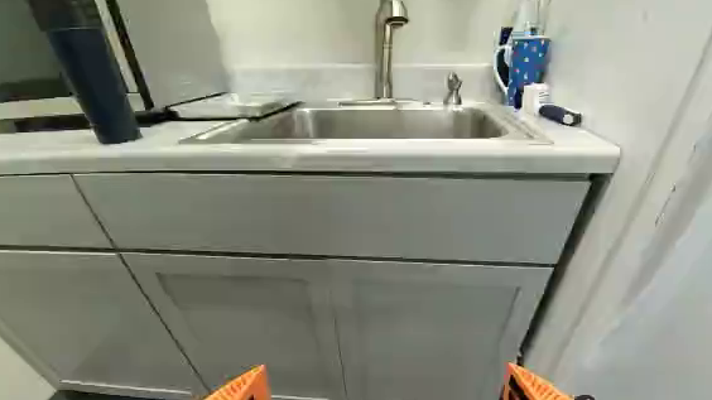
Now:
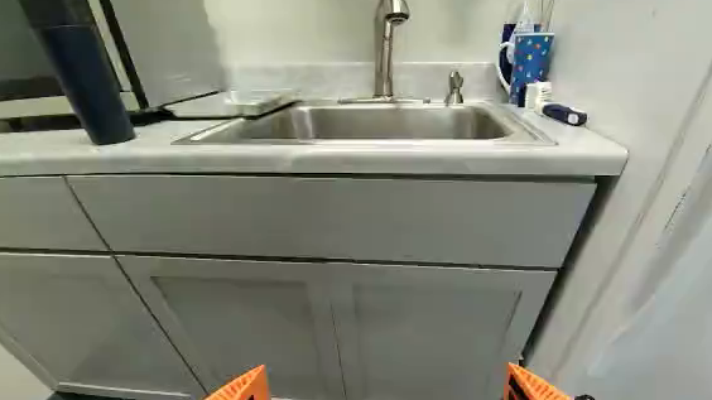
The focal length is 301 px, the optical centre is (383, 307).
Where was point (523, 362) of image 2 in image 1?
[521, 360]
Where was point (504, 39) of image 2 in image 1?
[501, 42]
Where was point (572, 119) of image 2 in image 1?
[567, 119]
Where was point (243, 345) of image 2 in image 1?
[245, 342]
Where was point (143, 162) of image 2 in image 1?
[149, 160]
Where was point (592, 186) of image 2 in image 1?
[586, 183]
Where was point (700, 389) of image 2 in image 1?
[695, 383]
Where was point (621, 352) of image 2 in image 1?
[617, 346]
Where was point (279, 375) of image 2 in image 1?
[280, 373]
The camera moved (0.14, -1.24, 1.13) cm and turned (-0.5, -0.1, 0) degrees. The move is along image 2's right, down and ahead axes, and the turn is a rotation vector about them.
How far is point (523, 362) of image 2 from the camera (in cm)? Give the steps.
Same point in image 1: (521, 360)
Lens distortion: small
Corrected for the turn = (521, 360) rotated by (0.5, 0.1, 0) degrees = (521, 357)
Shift in y = 357 - 362 = -5 px, too small to triangulate
Depth by eye: about 73.8 cm
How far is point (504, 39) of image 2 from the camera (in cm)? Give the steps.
Same point in image 1: (501, 42)
Lens distortion: small
Corrected for the turn = (501, 42) rotated by (0.5, 0.1, 0) degrees = (503, 37)
Shift in y = 37 - 39 = -2 px, too small to triangulate
Depth by eye: about 77.1 cm
